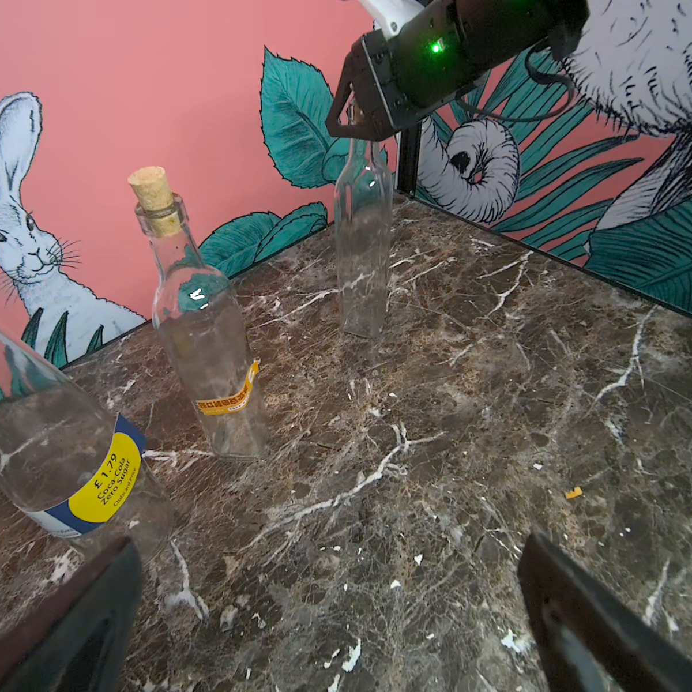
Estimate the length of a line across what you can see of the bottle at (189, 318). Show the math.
True size ≈ 6.1 cm
Edges: (157, 331), (236, 299)
Apparent size = √((236 - 157)² + (331 - 299)²) = 85 px
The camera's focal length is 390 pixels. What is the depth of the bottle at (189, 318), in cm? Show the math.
Depth = focal length · true size / apparent size = 390 · 6.1 / 85 = 28.0 cm
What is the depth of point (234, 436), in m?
0.37
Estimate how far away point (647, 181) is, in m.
0.53
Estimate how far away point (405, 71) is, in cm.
28.8
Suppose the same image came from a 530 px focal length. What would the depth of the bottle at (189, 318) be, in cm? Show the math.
Depth = focal length · true size / apparent size = 530 · 6.1 / 85 = 38.0 cm
